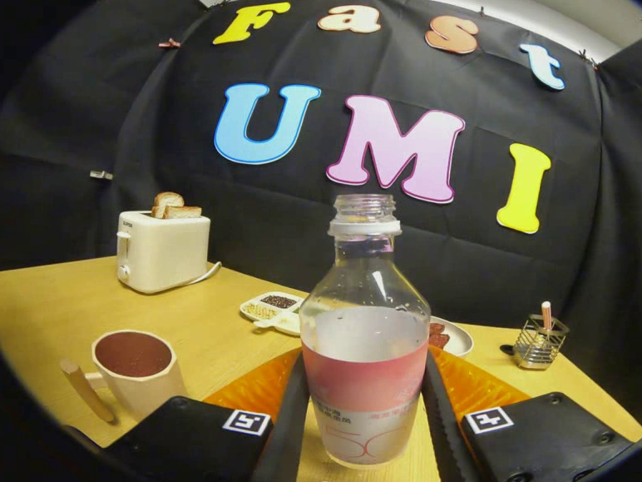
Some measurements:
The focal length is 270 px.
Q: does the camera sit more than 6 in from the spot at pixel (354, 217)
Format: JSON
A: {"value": false}
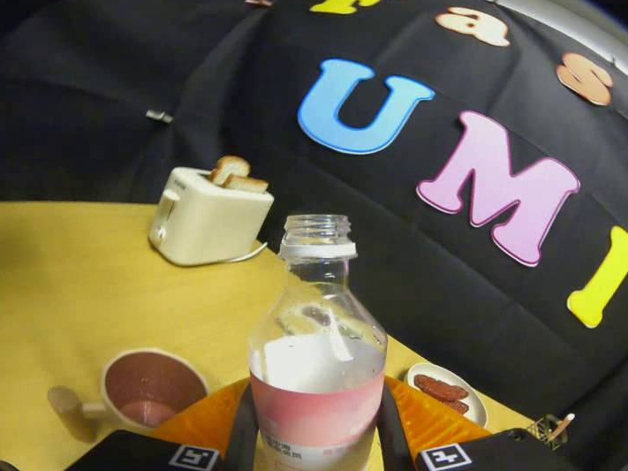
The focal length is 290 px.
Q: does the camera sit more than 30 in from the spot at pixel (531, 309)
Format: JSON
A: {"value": false}
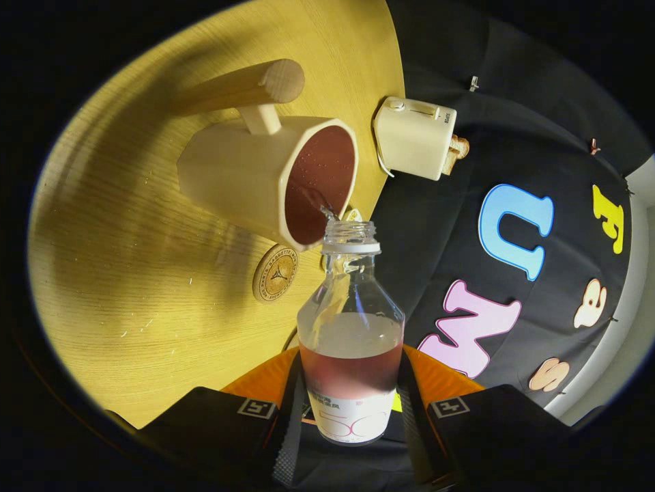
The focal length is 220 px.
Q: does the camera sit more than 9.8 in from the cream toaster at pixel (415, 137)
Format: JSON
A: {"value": true}
